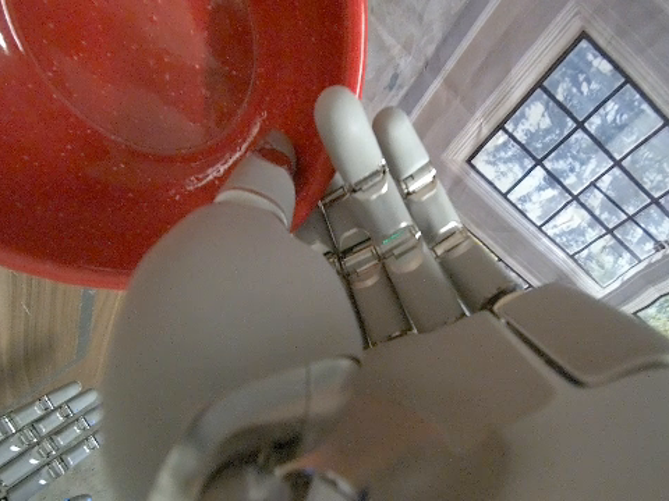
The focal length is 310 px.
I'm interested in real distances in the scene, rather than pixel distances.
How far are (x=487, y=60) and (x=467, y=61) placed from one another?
2.2 cm

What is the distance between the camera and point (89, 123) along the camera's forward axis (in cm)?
16.5

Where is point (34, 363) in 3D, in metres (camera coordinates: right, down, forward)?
(-0.374, 0.131, 0.409)

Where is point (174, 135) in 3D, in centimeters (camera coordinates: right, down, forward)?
(-8.6, -5.7, 17.6)

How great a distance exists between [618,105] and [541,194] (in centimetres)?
11.3

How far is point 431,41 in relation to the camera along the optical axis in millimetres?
379

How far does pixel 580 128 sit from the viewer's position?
354 mm

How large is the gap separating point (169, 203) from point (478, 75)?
37.4cm

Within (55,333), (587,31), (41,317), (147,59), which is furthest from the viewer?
(55,333)

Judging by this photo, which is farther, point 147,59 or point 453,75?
point 453,75

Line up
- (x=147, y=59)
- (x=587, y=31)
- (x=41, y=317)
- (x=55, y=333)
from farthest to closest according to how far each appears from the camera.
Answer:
(x=55, y=333), (x=41, y=317), (x=587, y=31), (x=147, y=59)

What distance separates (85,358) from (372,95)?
580 millimetres

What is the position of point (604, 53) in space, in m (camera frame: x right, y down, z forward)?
(0.290, -0.194, 0.321)

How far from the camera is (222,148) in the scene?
7.02 inches

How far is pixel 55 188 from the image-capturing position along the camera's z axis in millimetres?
150

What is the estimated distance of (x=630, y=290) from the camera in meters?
0.419

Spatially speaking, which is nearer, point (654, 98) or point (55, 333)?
point (654, 98)

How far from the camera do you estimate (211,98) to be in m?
0.171

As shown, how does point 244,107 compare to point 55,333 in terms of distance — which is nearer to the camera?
point 244,107

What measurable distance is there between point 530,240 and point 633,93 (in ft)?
0.606

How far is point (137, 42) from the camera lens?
158mm

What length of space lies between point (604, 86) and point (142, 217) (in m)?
0.457

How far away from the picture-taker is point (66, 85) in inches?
6.19
